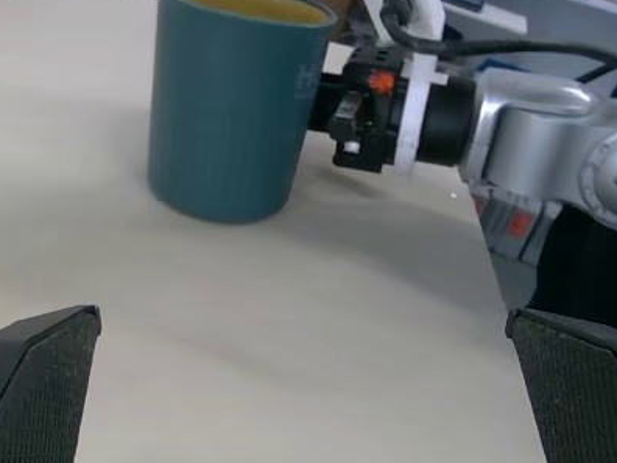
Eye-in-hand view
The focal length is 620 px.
<question>distance camera the mug
Answer in cm.</question>
<answer>About 28.0 centimeters.</answer>
